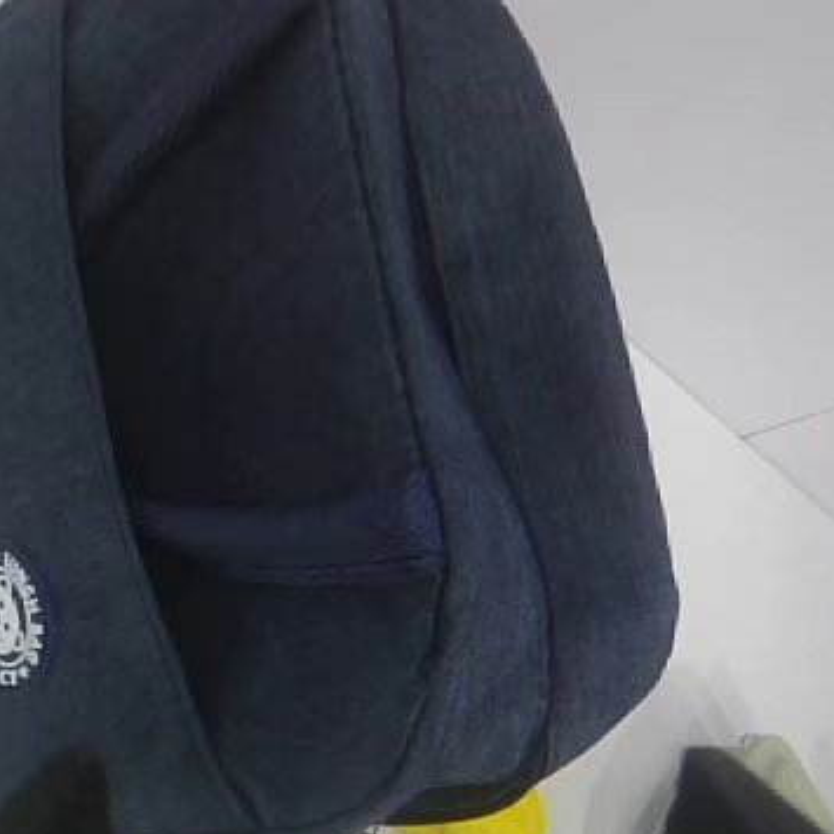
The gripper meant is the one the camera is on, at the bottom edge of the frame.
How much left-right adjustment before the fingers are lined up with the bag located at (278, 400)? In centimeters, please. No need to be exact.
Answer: Seen from the wrist camera, the bag located at (278, 400) is offset from the fingertips by 2 cm to the left.
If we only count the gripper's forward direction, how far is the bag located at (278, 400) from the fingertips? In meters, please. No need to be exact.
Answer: The remaining forward travel before the fingers are even with the bag located at (278, 400) is 0.13 m.
